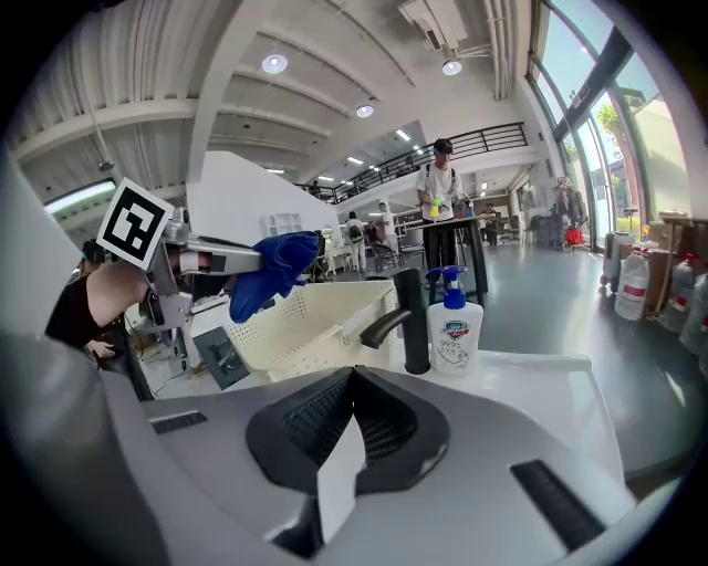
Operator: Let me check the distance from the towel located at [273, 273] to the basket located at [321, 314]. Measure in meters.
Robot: About 0.26 metres
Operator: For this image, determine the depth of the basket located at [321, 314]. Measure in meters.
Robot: About 0.46 metres
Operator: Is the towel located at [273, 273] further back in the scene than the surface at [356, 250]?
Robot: No
